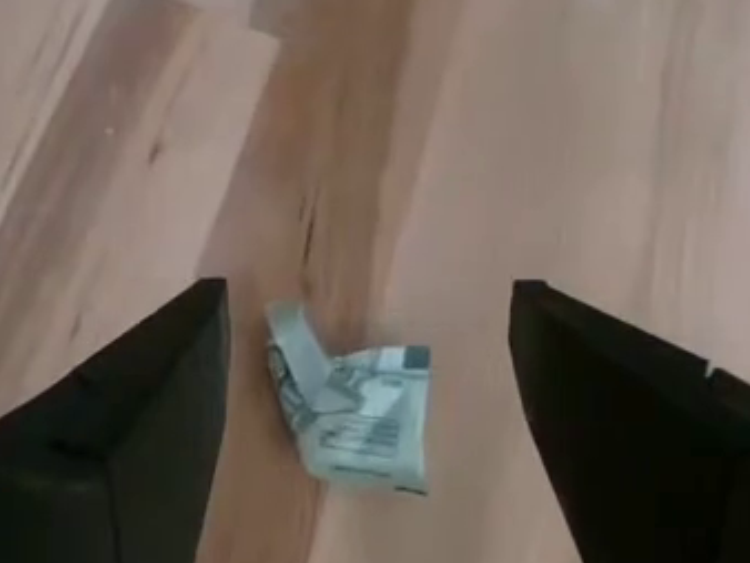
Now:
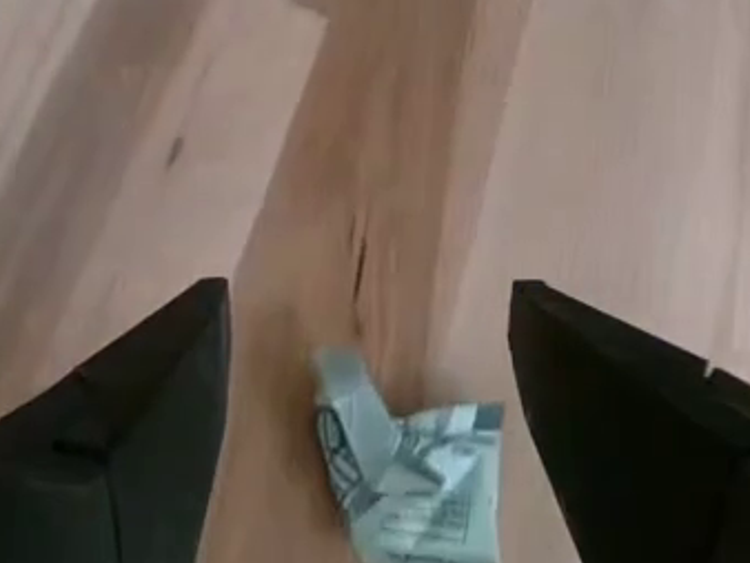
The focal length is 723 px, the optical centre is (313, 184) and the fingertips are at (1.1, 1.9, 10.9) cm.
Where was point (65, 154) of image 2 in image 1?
[68, 157]
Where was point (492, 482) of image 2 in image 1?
[419, 409]
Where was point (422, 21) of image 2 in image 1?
[363, 36]
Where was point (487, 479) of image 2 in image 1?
[414, 407]
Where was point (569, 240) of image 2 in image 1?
[497, 211]
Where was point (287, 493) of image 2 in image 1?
[248, 417]
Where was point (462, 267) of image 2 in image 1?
[397, 235]
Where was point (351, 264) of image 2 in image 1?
[301, 236]
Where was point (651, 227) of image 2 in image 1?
[575, 199]
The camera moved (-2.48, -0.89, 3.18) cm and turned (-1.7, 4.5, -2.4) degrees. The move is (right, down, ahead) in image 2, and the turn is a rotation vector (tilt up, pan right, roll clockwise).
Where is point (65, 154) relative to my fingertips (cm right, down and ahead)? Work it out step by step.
Match in image 1: (68, 157)
Lens distortion: small
Without the rotation = (68, 157) rotated by (1.7, -4.5, 2.4) degrees = (4, 123)
Parallax in x = 4 - 65 = -61 px
Pixels from centre = 4 - 313 = -309 px
Depth = (focal length × move right - pixels from centre × move ahead) / parallax = (723 × (-2.48) - (-309) × 3.18) / (-61) = (-1793.04 - (-982.62)) / (-61) = -810.42 / (-61) = 13.3 cm
Right of the camera = (x - centre x) × depth / focal length = (65 - 313) × 13.3 / 723 = -4.6 cm
Down from the camera = (y - centre y) × depth / focal length = (154 - 184) × 13.3 / 723 = -0.6 cm
From the fingertips = (right, down, depth) - fingertips = (-4.6, -0.6, 13.3) - (1.1, 1.9, 10.9) = (-5.7, -2.5, 2.4) cm
If I closed now, would that point be between the fingertips? no
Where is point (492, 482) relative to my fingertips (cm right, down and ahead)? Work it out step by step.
Match in image 1: (419, 409)
Lens distortion: small
Without the rotation = (419, 409) rotated by (1.7, -4.5, 2.4) degrees = (352, 387)
Parallax in x = 352 - 492 = -140 px
Pixels from centre = 352 - 313 = 39 px
Depth = (focal length × move right - pixels from centre × move ahead) / parallax = (723 × (-2.48) - 39 × 3.18) / (-140) = (-1793.04 - 124.02) / (-140) = -1917.06 / (-140) = 13.7 cm
Right of the camera = (x - centre x) × depth / focal length = (492 - 313) × 13.7 / 723 = 3.4 cm
Down from the camera = (y - centre y) × depth / focal length = (482 - 184) × 13.7 / 723 = 5.6 cm
From the fingertips = (right, down, depth) - fingertips = (3.4, 5.6, 13.7) - (1.1, 1.9, 10.9) = (2.3, 3.7, 2.8) cm
If I closed now, would that point be between the fingertips? no
